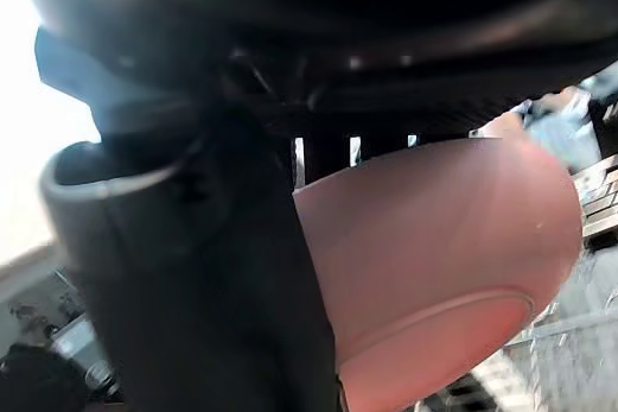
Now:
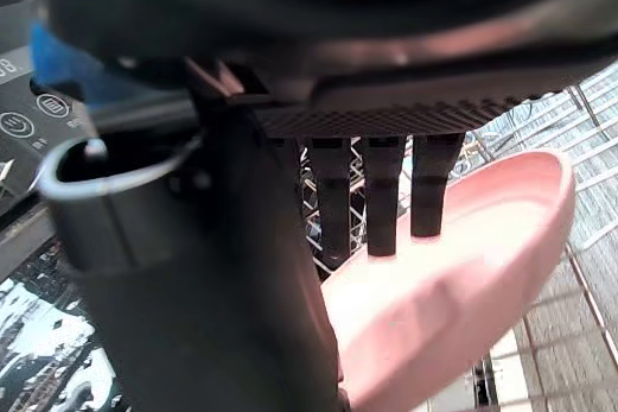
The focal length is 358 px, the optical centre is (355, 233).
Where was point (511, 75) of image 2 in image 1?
on the gripper
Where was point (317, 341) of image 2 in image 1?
on the gripper
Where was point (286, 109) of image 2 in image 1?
on the gripper
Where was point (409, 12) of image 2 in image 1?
on the gripper
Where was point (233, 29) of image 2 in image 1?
on the gripper
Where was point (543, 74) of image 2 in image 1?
on the gripper
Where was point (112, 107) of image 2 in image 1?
on the gripper
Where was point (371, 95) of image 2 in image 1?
on the gripper
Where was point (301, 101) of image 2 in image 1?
on the gripper
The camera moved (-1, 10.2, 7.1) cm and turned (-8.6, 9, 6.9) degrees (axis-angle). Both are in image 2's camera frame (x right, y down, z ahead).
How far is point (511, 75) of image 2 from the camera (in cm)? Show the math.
Match in image 1: it moves with the camera, so can't triangulate
Estimated depth ≈ 6.0 cm
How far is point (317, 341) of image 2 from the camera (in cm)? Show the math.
Match in image 1: it moves with the camera, so can't triangulate
Estimated depth ≈ 7.2 cm
